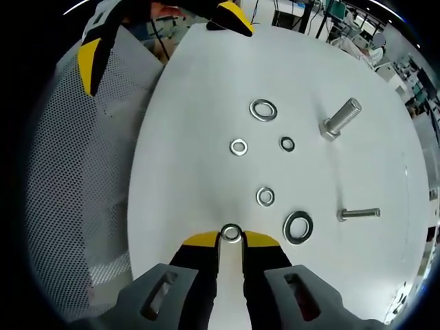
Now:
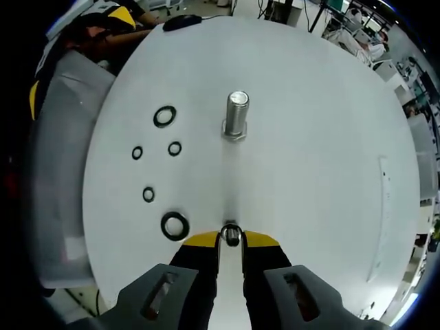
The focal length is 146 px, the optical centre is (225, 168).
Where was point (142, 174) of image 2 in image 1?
[251, 173]
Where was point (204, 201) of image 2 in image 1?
[321, 196]
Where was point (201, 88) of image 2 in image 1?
[287, 88]
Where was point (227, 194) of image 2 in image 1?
[336, 187]
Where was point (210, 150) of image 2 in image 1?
[316, 147]
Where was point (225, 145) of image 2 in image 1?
[326, 143]
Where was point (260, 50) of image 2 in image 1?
[313, 61]
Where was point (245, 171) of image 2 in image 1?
[343, 166]
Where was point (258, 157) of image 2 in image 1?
[347, 154]
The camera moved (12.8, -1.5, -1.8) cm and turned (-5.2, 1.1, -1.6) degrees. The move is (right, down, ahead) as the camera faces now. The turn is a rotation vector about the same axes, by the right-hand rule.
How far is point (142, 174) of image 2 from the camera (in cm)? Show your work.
In image 1: (251, 173)
Lens distortion: too large to triangulate
Estimated depth ≈ 16.3 cm
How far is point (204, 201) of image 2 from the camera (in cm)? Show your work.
In image 1: (321, 196)
Lens distortion: too large to triangulate
Estimated depth ≈ 15.8 cm
